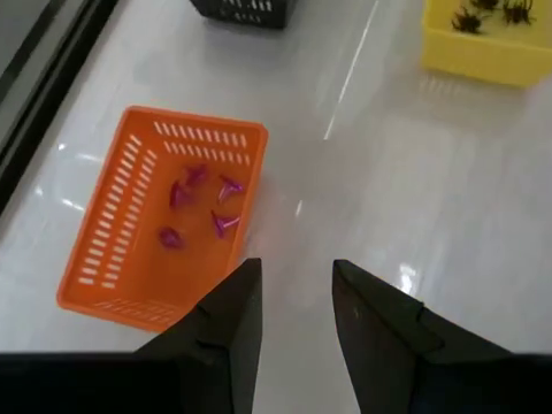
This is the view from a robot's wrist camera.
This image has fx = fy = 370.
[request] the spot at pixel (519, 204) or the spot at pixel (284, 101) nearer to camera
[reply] the spot at pixel (519, 204)
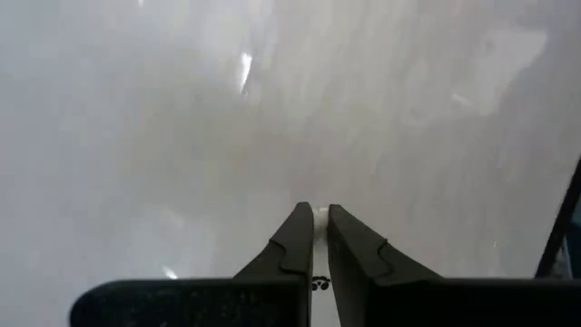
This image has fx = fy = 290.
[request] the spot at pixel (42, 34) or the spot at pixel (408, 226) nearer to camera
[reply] the spot at pixel (42, 34)
